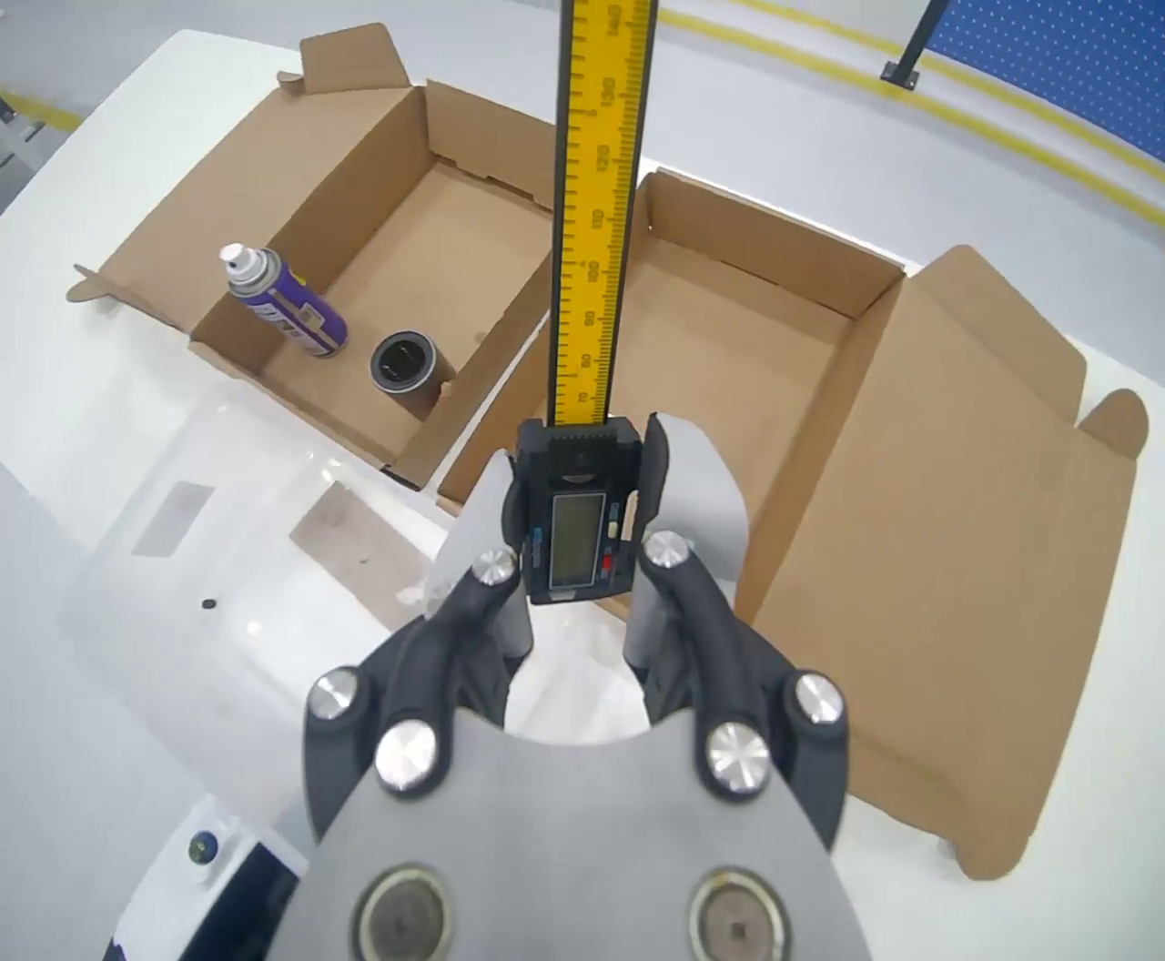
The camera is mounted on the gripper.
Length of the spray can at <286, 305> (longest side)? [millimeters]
113 mm

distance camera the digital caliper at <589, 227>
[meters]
0.088 m

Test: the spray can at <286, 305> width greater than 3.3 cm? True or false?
true

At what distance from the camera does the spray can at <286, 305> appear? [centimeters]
32.2 cm

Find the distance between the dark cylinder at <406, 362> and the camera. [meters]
0.326 m

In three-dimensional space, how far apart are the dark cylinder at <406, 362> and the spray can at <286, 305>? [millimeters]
103 mm

